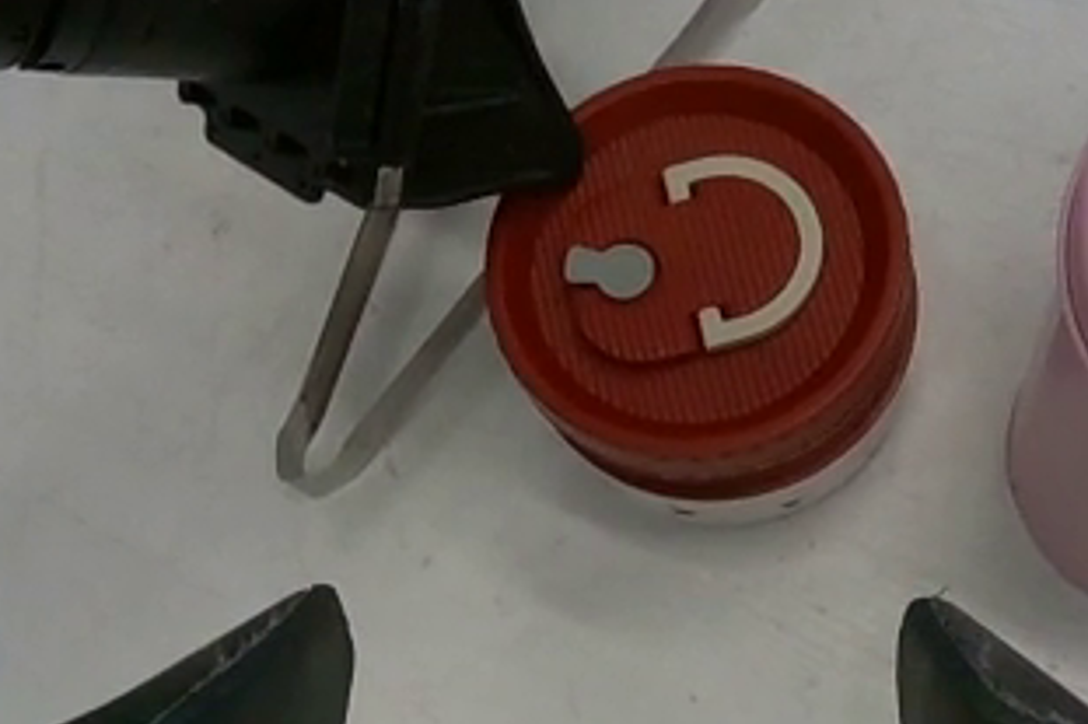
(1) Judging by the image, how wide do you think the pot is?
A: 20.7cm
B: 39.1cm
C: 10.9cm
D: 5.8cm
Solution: C
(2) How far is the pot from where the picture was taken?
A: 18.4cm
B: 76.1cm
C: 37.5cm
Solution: C
